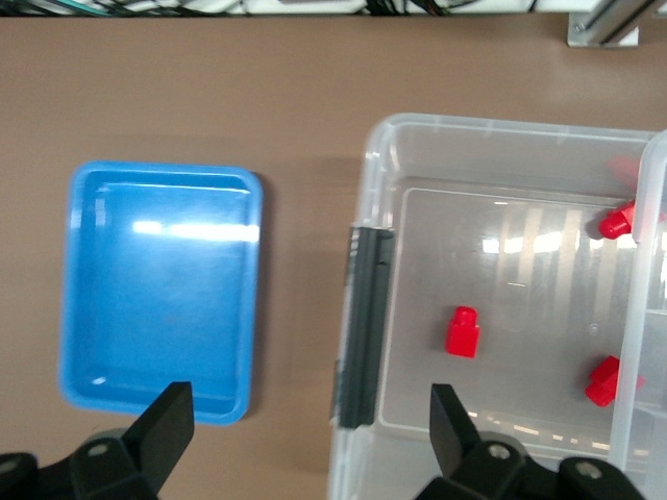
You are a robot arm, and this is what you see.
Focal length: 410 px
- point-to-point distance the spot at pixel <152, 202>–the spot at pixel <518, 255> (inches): 19
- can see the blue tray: Yes
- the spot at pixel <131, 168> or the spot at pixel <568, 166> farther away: spot at pixel <131, 168>
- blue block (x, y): No blue block in this image
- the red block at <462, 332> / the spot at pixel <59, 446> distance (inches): 23
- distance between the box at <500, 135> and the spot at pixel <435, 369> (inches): 12
